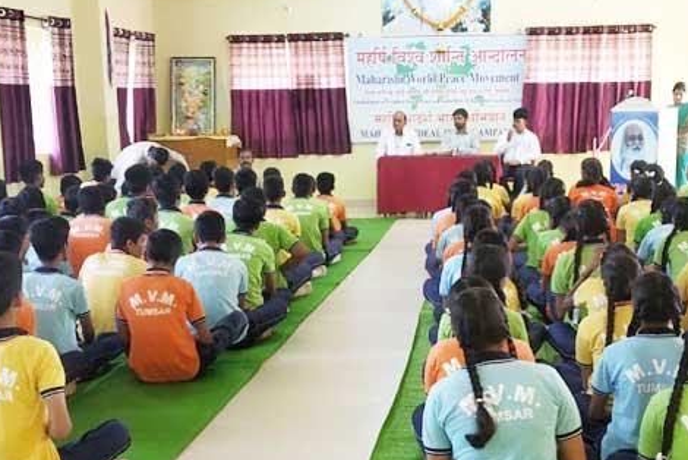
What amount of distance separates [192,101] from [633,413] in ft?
35.4

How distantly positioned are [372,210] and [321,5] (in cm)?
287

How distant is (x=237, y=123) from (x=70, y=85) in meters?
2.90

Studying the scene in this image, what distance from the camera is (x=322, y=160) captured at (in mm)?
13131

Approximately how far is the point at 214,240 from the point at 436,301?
1.36 m

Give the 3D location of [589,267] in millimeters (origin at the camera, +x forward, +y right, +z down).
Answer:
(4648, 1222, 186)

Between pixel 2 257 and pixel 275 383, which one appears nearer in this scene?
pixel 2 257

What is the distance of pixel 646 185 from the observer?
6884 mm

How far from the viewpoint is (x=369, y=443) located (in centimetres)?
399

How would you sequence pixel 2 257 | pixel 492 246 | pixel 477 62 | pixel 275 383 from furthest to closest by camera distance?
pixel 477 62, pixel 275 383, pixel 492 246, pixel 2 257

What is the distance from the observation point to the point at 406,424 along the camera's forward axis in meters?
4.23

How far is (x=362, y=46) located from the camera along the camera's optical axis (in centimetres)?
1266

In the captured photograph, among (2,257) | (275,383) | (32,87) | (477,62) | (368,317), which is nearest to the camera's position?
(2,257)

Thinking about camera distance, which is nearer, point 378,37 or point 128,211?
point 128,211

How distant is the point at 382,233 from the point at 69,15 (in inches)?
172

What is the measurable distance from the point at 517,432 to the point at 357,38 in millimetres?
10524

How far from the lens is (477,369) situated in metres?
2.64

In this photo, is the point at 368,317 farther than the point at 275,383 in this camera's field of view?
Yes

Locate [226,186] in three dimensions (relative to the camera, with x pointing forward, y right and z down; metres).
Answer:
(7.54, -0.94, -0.35)

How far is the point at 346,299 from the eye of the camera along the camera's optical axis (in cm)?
696

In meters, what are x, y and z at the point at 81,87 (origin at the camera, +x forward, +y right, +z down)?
(11.01, -3.06, -1.66)

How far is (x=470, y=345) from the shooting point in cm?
269

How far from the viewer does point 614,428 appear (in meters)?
3.18
